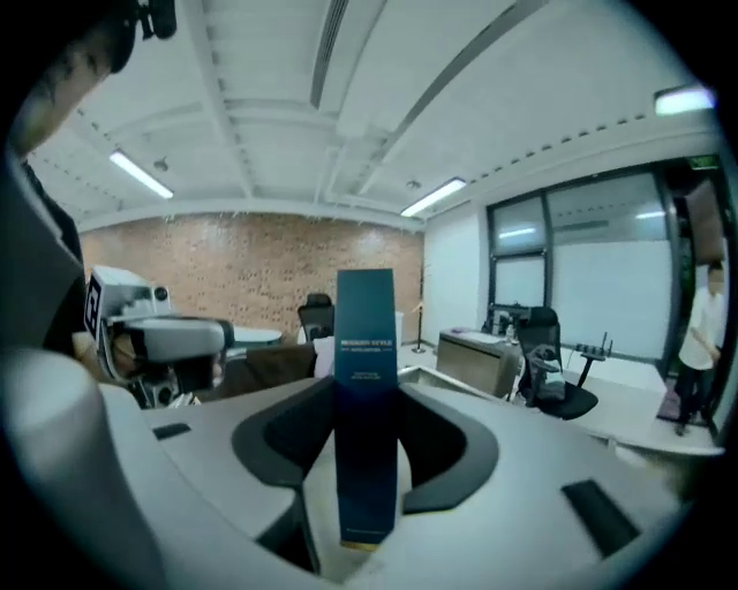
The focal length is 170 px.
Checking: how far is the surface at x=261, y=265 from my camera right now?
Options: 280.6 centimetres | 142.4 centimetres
280.6 centimetres
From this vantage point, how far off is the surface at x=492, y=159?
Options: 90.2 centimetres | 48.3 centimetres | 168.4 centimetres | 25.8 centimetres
168.4 centimetres
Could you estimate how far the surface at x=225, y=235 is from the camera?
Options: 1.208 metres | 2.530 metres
2.530 metres
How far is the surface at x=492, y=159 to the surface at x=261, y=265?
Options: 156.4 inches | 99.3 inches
156.4 inches
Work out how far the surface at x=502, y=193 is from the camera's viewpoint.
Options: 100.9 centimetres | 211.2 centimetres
211.2 centimetres
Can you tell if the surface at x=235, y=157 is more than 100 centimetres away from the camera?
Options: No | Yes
Yes
